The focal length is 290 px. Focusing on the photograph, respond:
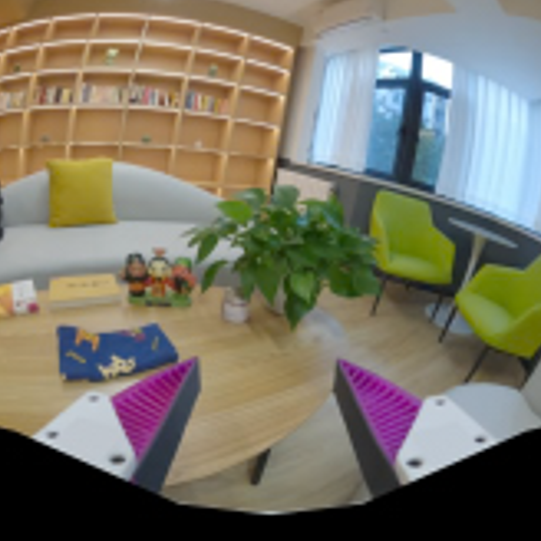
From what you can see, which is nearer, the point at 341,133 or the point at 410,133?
the point at 410,133

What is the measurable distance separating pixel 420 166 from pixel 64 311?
3.168m

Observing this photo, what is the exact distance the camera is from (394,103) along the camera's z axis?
2.595 metres

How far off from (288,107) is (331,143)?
730 mm

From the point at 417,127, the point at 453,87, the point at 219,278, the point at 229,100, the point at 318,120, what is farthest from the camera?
the point at 318,120

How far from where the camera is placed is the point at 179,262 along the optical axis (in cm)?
72.8

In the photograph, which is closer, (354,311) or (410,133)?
(354,311)

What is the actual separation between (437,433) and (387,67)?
3613 mm

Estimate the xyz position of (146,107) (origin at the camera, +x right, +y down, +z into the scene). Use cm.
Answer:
(-124.4, -161.0, 235.1)

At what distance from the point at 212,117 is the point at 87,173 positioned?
1.924 meters

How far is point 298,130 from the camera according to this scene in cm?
311.7

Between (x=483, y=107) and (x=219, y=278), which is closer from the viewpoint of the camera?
(x=219, y=278)

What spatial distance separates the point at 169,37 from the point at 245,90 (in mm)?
1115

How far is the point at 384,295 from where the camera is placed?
2303mm

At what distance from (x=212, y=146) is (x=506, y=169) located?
3.187 meters

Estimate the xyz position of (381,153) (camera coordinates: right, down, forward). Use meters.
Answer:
(1.237, -1.291, 2.866)

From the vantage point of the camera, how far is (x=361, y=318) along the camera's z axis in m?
1.863

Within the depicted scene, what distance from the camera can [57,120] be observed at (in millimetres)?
2001

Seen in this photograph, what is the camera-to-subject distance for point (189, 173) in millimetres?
3028

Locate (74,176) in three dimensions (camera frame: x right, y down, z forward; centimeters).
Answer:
(-104.0, -47.9, 120.2)

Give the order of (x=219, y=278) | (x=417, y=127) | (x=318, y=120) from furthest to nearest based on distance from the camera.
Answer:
(x=318, y=120) > (x=417, y=127) > (x=219, y=278)

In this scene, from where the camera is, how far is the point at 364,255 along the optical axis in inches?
24.72

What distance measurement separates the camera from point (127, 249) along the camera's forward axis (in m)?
1.130
